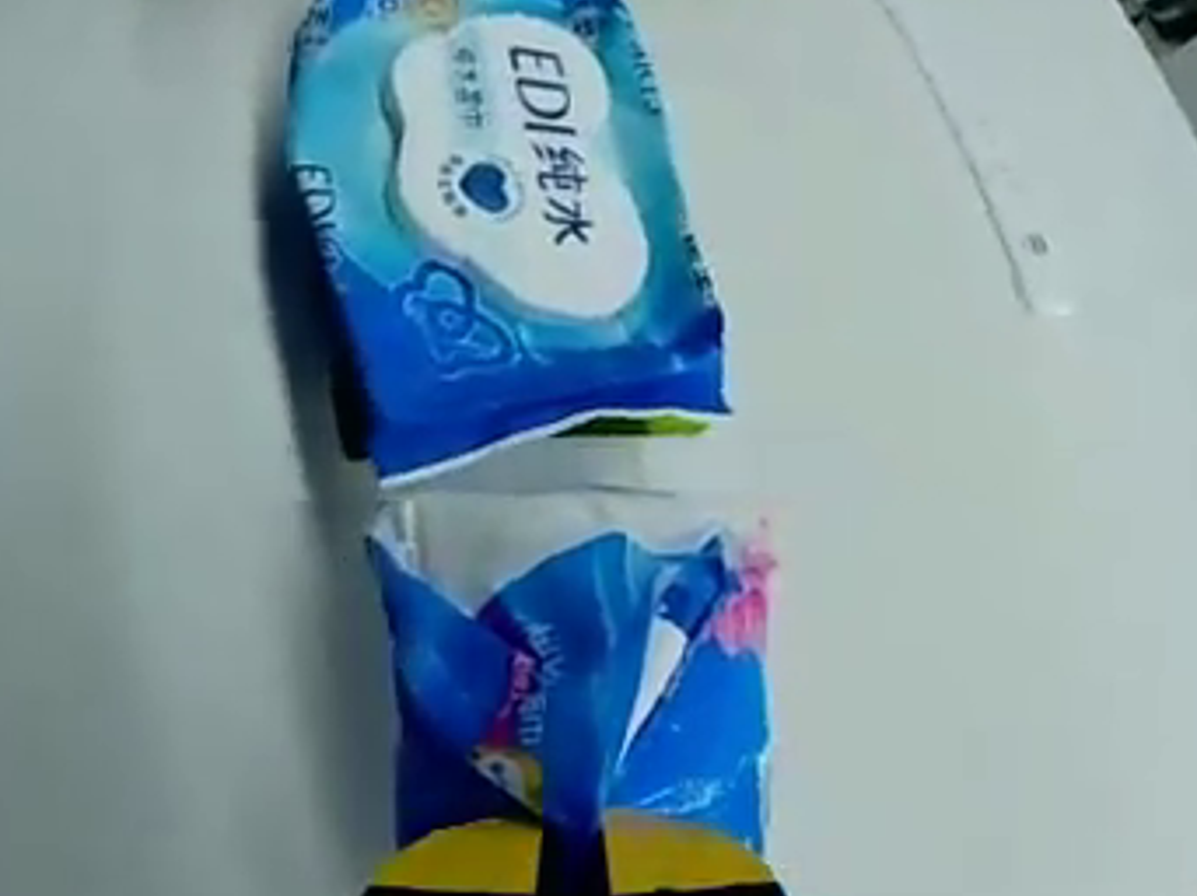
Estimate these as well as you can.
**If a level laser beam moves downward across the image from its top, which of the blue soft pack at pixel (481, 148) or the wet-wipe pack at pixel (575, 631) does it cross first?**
the blue soft pack

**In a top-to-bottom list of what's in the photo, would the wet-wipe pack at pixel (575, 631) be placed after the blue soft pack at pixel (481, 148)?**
yes

